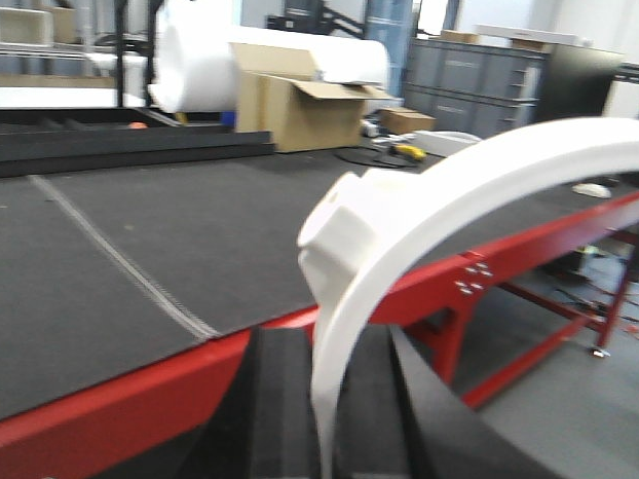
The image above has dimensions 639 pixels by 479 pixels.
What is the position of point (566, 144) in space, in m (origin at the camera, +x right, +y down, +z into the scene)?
(0.048, -0.019, 0.101)

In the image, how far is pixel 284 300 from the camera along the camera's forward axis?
836mm

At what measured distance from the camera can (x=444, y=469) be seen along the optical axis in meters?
0.072

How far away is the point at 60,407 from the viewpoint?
1.876ft

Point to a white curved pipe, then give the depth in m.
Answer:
(457,186), 0.101 m

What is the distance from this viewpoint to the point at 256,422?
0.091 m

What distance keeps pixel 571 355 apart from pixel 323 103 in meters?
1.466

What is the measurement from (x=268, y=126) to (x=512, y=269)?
94.0 centimetres

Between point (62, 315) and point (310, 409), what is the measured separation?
733 millimetres

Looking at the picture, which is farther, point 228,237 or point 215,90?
point 215,90

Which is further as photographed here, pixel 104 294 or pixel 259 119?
pixel 259 119

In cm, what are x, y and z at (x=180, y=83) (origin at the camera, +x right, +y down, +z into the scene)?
(-52.6, -58.9, 195.5)

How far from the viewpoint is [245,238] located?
105.4 centimetres

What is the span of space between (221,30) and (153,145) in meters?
0.644

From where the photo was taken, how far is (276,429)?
0.089 meters

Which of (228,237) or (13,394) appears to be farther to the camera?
(228,237)

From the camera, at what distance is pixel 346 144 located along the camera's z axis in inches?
77.78

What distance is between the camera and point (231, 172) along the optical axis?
4.939 ft
